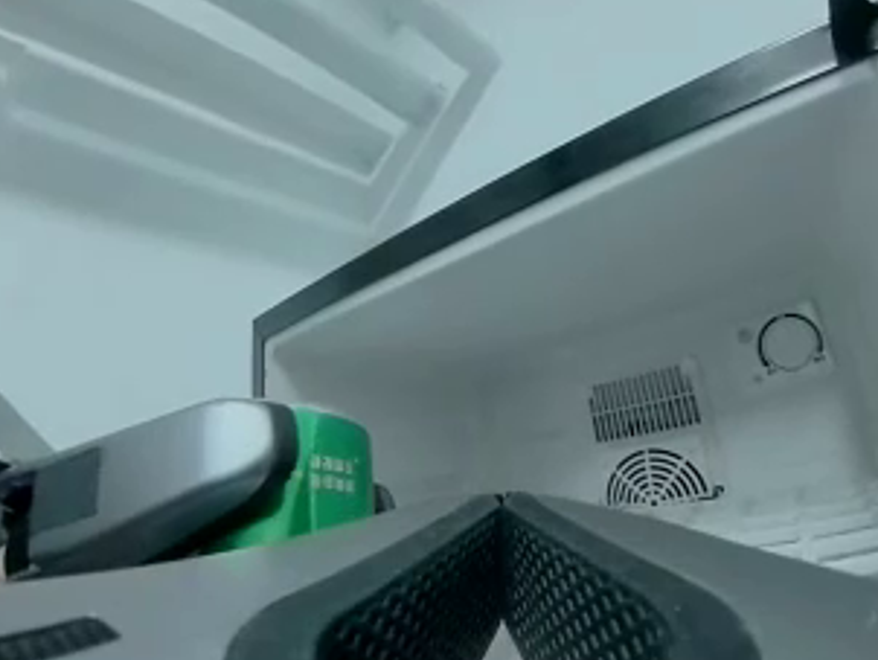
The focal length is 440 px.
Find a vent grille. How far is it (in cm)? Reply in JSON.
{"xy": [658, 402], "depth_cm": 32.9}
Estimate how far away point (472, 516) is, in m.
0.10
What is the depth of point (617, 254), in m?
0.21
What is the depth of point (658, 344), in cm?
33.9
